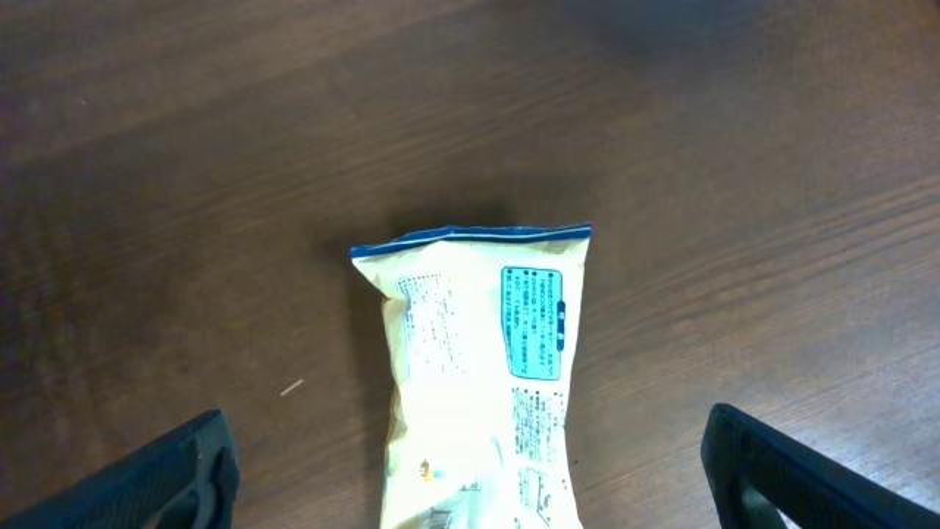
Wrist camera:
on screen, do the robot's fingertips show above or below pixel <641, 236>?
Below.
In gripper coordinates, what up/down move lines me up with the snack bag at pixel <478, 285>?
Down by 0.054 m.
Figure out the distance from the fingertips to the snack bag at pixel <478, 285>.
0.170 m.
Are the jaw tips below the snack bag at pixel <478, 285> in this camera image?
Yes.
